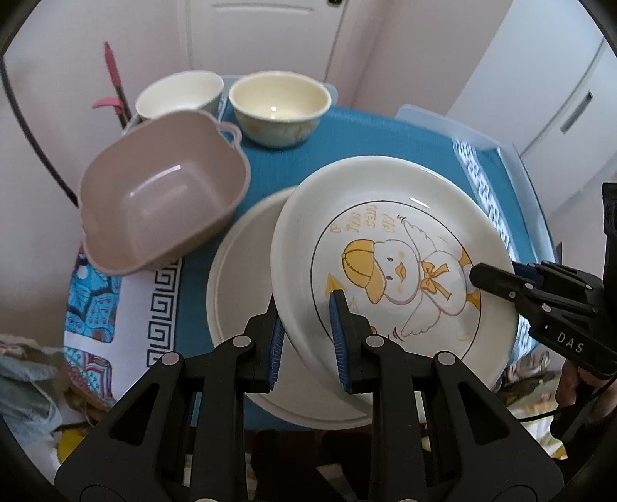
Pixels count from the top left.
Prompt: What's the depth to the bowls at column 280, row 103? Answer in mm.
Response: Estimated at 269 millimeters.

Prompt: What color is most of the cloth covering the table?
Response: blue

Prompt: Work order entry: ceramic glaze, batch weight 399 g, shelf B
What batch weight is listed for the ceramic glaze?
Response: 399 g

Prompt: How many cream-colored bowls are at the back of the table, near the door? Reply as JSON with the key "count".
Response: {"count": 2}

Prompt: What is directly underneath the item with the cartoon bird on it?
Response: a plain white plate

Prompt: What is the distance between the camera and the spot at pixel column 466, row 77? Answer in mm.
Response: The camera is 332 millimeters from the spot at pixel column 466, row 77.

